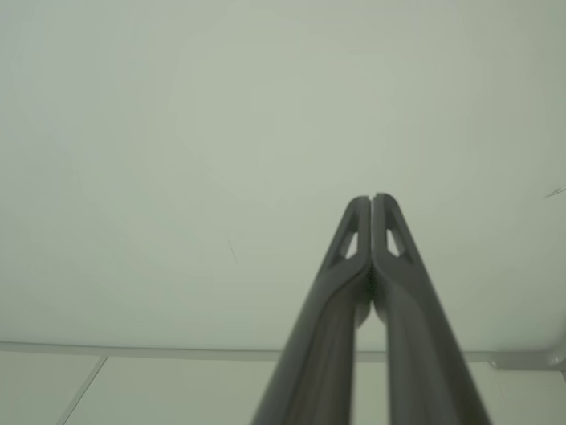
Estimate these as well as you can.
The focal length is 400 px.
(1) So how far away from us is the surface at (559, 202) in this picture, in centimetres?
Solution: ~75.0 centimetres
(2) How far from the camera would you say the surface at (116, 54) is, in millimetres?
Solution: ~752 millimetres
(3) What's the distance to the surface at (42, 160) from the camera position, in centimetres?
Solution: ~89.3 centimetres
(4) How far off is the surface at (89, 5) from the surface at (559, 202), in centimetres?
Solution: ~94.5 centimetres
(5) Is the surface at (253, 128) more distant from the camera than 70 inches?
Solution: no
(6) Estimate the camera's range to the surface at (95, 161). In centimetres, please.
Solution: ~87.7 centimetres
